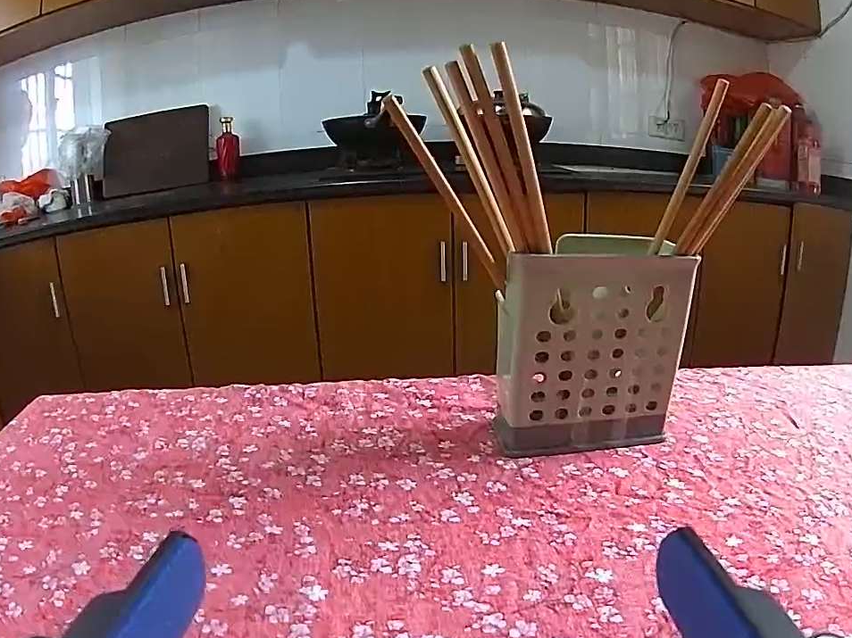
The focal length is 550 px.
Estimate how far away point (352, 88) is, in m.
1.735
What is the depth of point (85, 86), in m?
1.562
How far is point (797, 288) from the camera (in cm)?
162.9
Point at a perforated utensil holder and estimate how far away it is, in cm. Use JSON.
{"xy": [591, 316], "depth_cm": 34.3}
